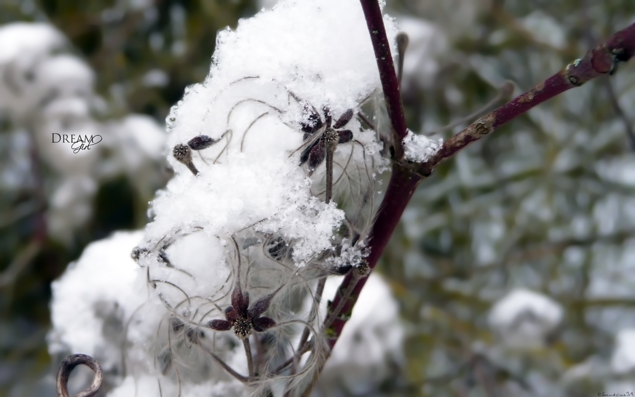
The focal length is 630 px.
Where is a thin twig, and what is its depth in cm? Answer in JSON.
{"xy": [487, 106], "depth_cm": 12.2}
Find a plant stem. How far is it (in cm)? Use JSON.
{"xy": [249, 359], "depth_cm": 10.7}
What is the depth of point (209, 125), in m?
0.12
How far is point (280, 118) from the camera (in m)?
0.11
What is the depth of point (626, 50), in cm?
9.2
